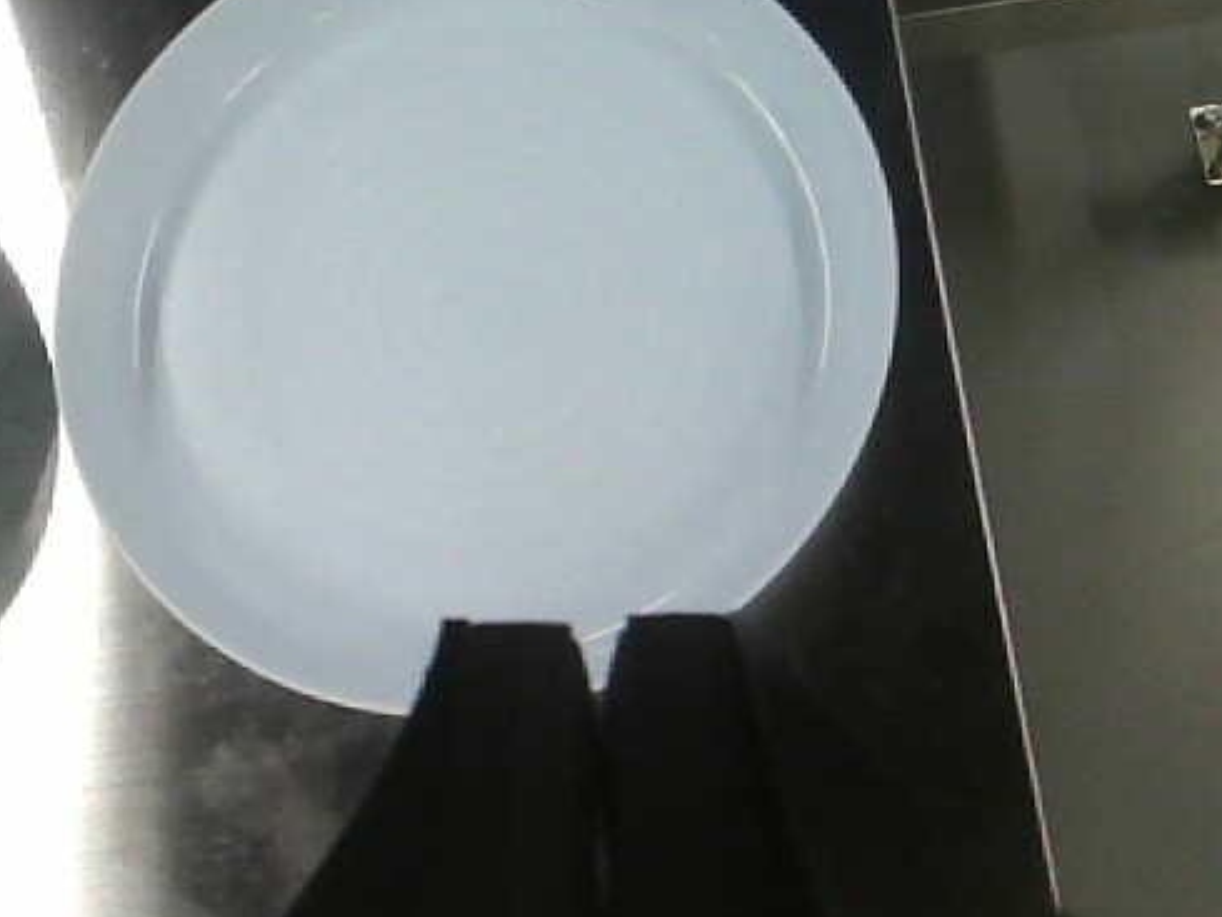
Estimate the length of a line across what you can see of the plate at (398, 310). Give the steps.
True span ≈ 18.5 cm
Edge pixels: (59, 371), (890, 223)
Span in the image = √((890 - 59)² + (371 - 223)²) = 844 px
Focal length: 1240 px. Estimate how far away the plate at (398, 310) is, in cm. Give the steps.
Depth = focal length × true span / span in the image = 1240 × 18.5 / 844 = 27.2 cm
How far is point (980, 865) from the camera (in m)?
0.25
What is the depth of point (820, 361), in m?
0.27
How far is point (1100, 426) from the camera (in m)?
1.07
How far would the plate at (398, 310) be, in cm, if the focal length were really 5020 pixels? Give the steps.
Depth = focal length × true span / span in the image = 5020 × 18.5 / 844 = 110.0 cm
